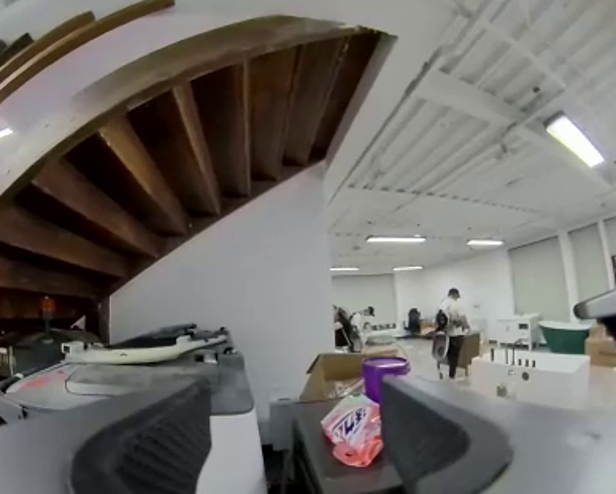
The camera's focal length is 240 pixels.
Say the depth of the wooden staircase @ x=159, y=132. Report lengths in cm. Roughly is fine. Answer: Around 83 centimeters.
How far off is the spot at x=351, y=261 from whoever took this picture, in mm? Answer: About 5459 millimeters from the camera.
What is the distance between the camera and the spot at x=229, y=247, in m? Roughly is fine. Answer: I'd say 1.73 meters.
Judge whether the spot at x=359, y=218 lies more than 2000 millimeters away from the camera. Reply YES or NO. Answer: YES
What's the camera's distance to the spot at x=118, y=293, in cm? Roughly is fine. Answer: It's roughly 144 centimeters from the lens.
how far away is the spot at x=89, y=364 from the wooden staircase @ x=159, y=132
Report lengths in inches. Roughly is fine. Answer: roughly 34 inches
